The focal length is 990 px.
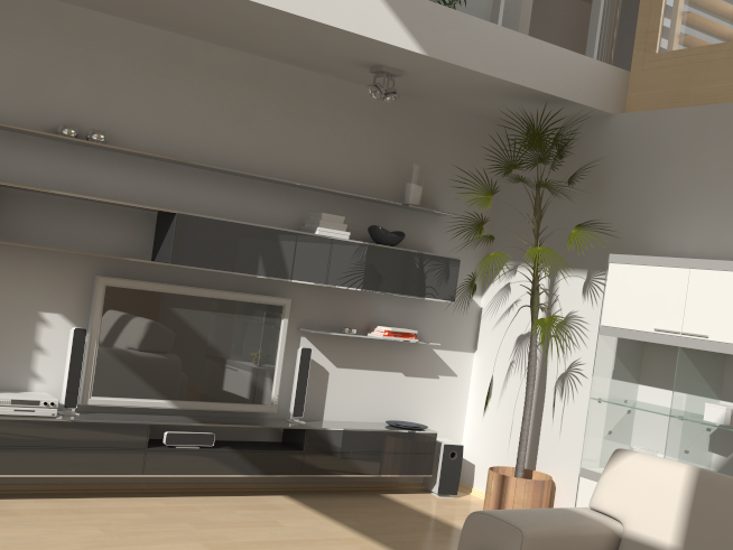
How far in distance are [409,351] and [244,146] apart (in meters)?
1.85

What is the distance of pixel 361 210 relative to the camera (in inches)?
263

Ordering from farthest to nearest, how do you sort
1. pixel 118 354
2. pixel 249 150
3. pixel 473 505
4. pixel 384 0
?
pixel 473 505 > pixel 249 150 > pixel 118 354 > pixel 384 0

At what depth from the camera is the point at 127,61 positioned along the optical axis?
19.1ft

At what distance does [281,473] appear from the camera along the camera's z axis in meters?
6.15

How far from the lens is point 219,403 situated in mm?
6135

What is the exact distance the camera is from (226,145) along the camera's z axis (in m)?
6.16

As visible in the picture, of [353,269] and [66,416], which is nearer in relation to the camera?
[66,416]

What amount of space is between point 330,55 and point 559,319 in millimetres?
2087

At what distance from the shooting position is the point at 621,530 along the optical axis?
12.7 ft

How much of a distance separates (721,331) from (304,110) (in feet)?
9.72

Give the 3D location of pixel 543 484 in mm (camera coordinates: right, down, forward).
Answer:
(1115, 1326, 6188)

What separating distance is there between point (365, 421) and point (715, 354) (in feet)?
8.15

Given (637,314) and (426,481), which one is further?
(426,481)

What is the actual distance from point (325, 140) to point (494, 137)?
1416mm

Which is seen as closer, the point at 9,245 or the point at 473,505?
the point at 9,245

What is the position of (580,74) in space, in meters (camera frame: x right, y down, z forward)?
(1.34, -1.26, 6.19)

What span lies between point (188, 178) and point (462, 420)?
269cm

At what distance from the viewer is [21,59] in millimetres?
5516

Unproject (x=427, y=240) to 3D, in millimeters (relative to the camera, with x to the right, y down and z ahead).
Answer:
(431, -244, 6990)

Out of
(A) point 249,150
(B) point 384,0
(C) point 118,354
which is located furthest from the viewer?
(A) point 249,150

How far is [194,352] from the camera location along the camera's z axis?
6.03 meters

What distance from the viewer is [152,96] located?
590cm
